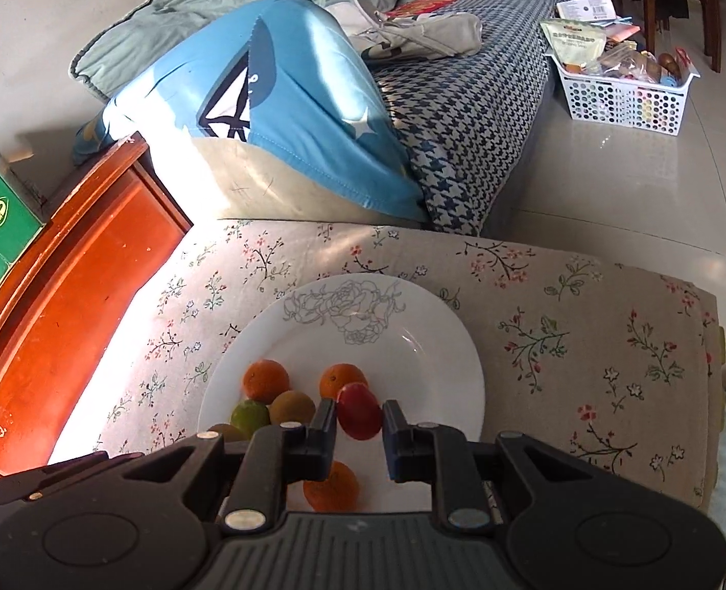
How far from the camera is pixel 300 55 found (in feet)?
0.746

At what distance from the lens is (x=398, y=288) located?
0.864ft

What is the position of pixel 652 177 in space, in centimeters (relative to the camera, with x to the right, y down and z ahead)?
(69.1, -29.4, 68.5)

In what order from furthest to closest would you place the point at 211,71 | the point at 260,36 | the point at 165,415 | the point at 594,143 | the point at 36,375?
the point at 594,143 > the point at 36,375 > the point at 165,415 > the point at 211,71 > the point at 260,36

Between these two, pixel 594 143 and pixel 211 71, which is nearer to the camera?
pixel 211 71

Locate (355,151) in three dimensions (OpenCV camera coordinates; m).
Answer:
(-0.005, -0.112, 0.281)

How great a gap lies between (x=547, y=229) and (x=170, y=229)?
0.691 metres

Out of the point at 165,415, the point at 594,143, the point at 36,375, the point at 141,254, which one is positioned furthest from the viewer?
the point at 594,143

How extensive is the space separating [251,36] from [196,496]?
0.280m

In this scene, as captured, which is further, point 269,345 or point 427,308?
point 269,345

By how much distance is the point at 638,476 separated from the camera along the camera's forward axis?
0.478ft

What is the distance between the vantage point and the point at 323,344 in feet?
0.890

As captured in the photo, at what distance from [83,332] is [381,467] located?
397mm

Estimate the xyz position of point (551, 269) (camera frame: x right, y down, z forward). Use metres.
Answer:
(0.130, -0.019, 0.241)

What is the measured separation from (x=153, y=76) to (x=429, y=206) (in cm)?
31.0

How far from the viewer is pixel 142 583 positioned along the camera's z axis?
3.4 cm

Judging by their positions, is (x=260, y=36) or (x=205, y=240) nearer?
(x=260, y=36)

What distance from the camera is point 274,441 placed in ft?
0.283

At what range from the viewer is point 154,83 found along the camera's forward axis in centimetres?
29.3

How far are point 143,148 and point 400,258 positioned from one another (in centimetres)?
35.4

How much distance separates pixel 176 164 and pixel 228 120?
0.474ft

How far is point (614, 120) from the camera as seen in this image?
80.9 centimetres

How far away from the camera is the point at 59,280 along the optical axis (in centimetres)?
33.8
